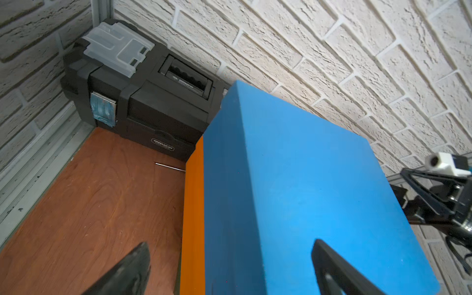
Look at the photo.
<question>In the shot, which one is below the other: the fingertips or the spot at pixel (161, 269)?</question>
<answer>The spot at pixel (161, 269) appears below the fingertips in the shot.</answer>
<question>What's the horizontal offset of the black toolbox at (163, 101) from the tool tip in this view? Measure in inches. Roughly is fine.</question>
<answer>That's 6 inches to the left.</answer>
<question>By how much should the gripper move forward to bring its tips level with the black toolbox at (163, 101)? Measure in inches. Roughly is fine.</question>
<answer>Approx. 12 inches.</answer>
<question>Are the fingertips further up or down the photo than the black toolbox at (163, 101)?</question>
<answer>In the photo, the fingertips appear further down.</answer>
